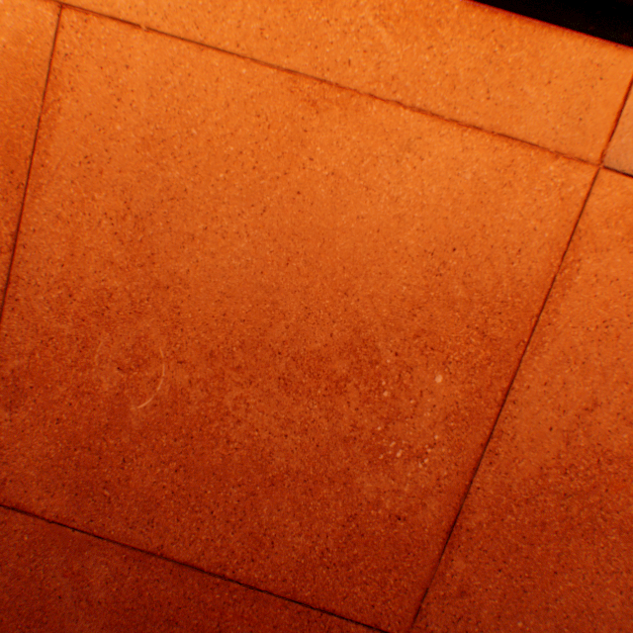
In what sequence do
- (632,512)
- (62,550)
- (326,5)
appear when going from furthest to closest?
(62,550) > (632,512) > (326,5)

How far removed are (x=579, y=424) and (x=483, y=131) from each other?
85 centimetres

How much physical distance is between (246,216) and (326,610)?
124 cm

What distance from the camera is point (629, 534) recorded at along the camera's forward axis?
3.03 ft

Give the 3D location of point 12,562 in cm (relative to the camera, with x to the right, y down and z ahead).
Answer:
(-100, 81, 104)

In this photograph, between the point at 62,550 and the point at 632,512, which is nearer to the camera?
the point at 632,512

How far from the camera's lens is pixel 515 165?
2.73 ft

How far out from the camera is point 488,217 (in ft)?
2.79

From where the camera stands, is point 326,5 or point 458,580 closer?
point 326,5

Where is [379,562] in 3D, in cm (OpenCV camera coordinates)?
(19, 76, 97)

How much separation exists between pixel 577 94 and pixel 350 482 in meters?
1.21

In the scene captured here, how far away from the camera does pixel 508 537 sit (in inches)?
37.1

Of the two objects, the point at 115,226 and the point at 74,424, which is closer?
the point at 115,226

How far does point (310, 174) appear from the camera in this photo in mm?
862

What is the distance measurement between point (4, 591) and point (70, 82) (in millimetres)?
1619

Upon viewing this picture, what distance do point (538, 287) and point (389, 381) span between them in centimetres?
48

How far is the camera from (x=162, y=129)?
0.87m

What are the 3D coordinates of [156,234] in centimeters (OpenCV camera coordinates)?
(-46, -23, 90)

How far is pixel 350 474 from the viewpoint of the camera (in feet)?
3.11

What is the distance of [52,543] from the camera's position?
3.38 ft

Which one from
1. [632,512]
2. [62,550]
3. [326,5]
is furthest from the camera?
[62,550]

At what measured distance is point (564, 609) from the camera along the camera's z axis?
0.96m

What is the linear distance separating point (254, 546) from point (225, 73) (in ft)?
4.52
